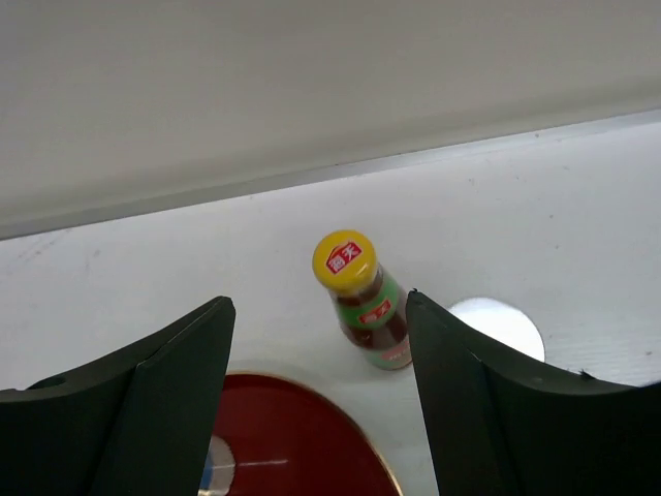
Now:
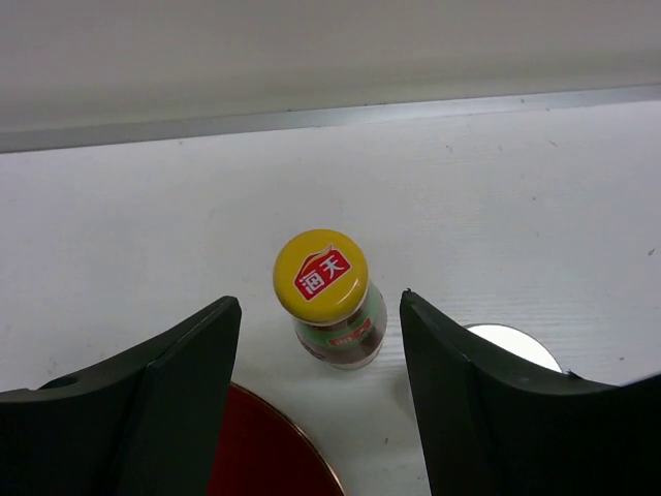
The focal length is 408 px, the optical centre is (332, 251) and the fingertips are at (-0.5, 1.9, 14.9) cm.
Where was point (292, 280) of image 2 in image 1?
[324, 263]
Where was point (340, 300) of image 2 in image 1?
[356, 273]
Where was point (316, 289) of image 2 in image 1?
[340, 267]
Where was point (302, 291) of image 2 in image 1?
[330, 270]
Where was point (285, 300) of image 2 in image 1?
[320, 277]
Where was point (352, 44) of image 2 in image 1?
[379, 108]
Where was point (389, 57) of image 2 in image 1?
[411, 113]
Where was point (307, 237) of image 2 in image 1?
[334, 235]
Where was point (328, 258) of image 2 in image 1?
[347, 247]
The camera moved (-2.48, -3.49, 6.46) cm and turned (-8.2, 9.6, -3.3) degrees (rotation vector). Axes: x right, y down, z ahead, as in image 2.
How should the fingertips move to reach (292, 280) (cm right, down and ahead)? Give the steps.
Match in image 1: (324, 263)
Lens distortion: small
Corrected for the turn = (324, 263) rotated by (8.2, -9.6, 3.3) degrees = (255, 201)
Disparity in y = 201 - 280 = -79 px
Pixels from centre = 201 - 251 = -50 px
Depth = (focal length * move down - pixels from centre * move ahead) / disparity = (408 * (-3.49) - (-50) * 6.46) / (-79) = (-1423.92 - (-323)) / (-79) = -1100.92 / (-79) = 13.9 cm
Right of the camera = (x - centre x) * depth / focal length = (292 - 332) * 13.9 / 408 = -1.4 cm
Down from the camera = (y - centre y) * depth / focal length = (280 - 251) * 13.9 / 408 = 1.0 cm
Offset = (right, down, depth) - fingertips = (-1.4, 1.0, 13.9) - (-0.5, 1.9, 14.9) = (-0.9, -0.9, -1.0) cm
Is that point where the fingertips would close? maybe
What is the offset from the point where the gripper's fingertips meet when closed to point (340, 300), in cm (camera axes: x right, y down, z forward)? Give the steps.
Match in image 1: (356, 273)
Lens distortion: small
Corrected for the turn = (356, 273) rotated by (8.2, -9.6, 3.3) degrees = (288, 214)
Disparity in y = 214 - 300 = -86 px
Pixels from centre = 214 - 251 = -37 px
Depth = (focal length * move down - pixels from centre * move ahead) / disparity = (408 * (-3.49) - (-37) * 6.46) / (-86) = (-1423.92 - (-239.02)) / (-86) = -1184.9 / (-86) = 13.8 cm
Right of the camera = (x - centre x) * depth / focal length = (340 - 332) * 13.8 / 408 = 0.3 cm
Down from the camera = (y - centre y) * depth / focal length = (300 - 251) * 13.8 / 408 = 1.7 cm
Offset = (right, down, depth) - fingertips = (0.3, 1.7, 13.8) - (-0.5, 1.9, 14.9) = (0.8, -0.2, -1.1) cm
Is that point where the fingertips would close? maybe
